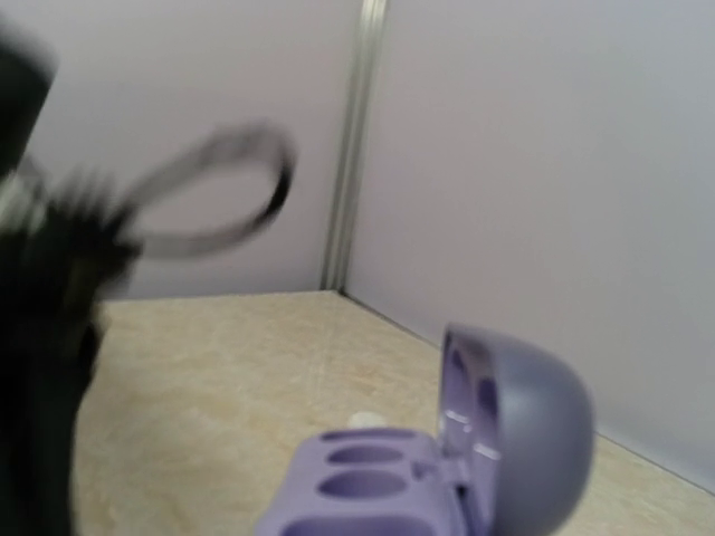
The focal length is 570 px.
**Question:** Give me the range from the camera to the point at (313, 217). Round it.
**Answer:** about 102cm

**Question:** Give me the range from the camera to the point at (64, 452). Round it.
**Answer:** about 19cm

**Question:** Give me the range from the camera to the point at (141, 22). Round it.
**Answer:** about 73cm

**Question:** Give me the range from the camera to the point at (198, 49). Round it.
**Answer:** about 80cm

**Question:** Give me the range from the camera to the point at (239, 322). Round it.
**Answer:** about 79cm

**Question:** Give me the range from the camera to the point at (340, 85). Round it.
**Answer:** about 97cm

